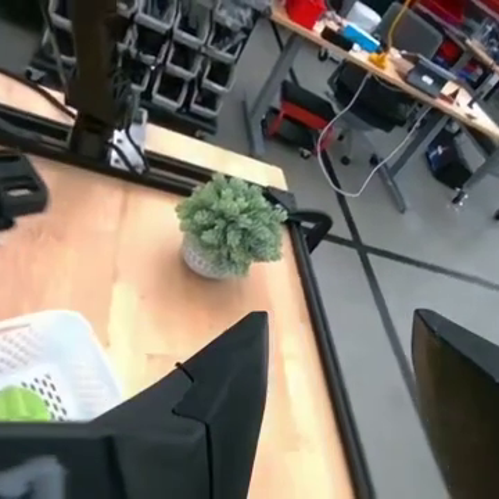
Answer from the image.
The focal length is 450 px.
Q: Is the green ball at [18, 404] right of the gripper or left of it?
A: left
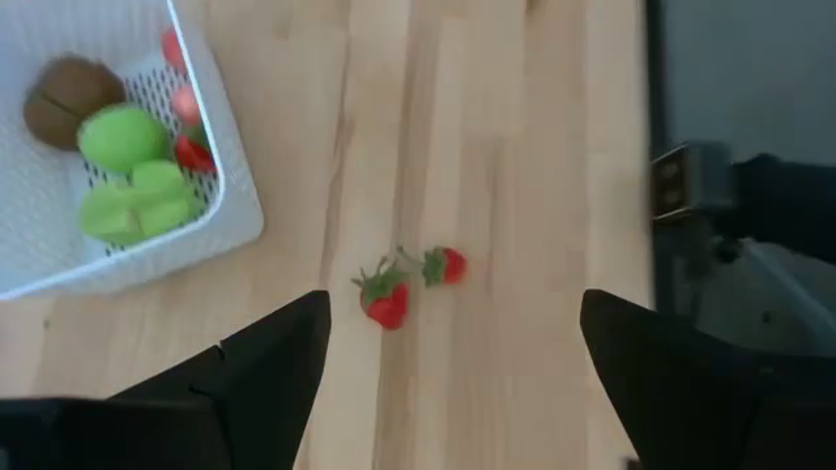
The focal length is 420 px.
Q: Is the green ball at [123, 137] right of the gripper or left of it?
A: left
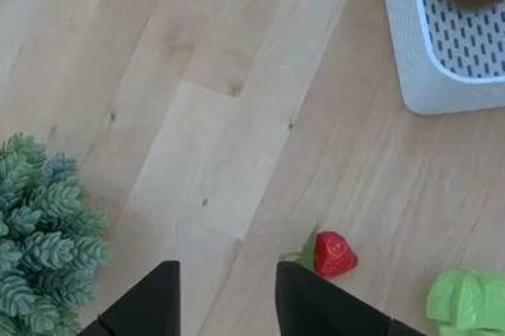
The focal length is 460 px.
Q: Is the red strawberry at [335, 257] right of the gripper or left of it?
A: right
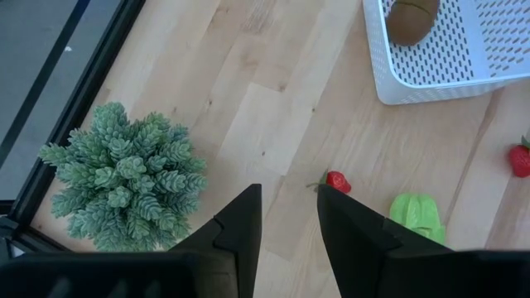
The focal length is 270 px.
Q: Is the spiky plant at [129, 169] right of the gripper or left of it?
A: left
